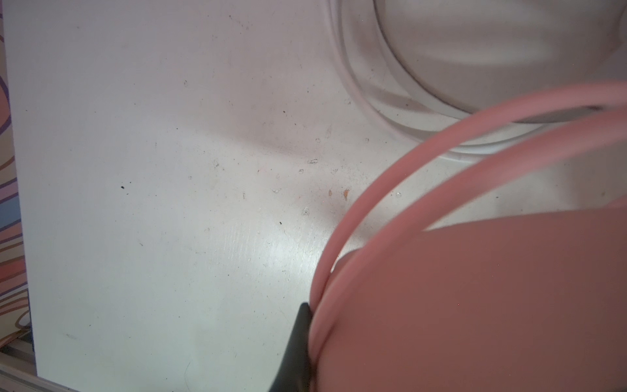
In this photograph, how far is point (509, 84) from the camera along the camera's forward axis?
0.475 feet

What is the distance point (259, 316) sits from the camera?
8.11 inches

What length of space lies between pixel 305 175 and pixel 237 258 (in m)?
0.095

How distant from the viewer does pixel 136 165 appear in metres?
0.190

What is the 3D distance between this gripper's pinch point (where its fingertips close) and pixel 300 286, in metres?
0.104

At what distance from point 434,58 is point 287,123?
4.31 inches

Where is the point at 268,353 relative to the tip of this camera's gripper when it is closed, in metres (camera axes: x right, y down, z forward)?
(-0.045, 0.095, 0.119)

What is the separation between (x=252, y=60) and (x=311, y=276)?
0.167 meters

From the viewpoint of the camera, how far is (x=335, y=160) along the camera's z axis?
169mm

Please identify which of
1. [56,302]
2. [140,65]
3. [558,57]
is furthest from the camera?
[56,302]

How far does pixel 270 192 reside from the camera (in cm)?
18.0

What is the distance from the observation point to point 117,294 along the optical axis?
22.2cm

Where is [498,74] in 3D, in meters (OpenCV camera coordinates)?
(0.121, -0.073, 0.145)

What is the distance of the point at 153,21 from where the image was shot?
165 millimetres

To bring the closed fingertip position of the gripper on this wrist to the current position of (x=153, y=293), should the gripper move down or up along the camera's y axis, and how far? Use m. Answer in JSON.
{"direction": "down", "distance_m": 0.042}

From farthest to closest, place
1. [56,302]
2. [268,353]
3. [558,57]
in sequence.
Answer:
[56,302] → [268,353] → [558,57]

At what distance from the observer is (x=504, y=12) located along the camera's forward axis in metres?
0.138

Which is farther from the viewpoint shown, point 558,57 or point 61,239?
point 61,239

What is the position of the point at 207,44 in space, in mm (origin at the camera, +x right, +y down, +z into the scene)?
(-80, -103, 163)

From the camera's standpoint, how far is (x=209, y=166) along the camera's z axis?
0.598 feet

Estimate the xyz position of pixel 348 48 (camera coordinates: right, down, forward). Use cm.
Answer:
(2.3, -9.3, 15.2)

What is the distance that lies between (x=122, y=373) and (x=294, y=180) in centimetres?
28.8

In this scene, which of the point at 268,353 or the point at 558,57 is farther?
the point at 268,353

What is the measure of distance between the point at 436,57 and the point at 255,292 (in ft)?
0.738

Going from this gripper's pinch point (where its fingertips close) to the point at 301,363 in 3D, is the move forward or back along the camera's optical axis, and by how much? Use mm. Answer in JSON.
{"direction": "back", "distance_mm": 30}

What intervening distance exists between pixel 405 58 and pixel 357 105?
0.042 metres

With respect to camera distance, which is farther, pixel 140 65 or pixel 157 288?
pixel 157 288
